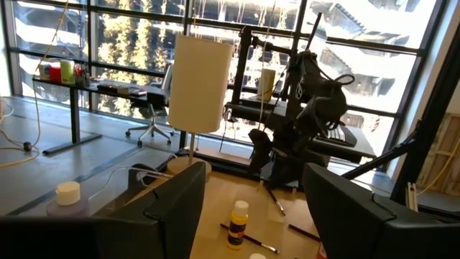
Prompt: Determine the vector, in cm, from the camera's origin to the yellow bottle, with components along x right, y down, z forward.
Response: (1.3, 17.4, 46.0)

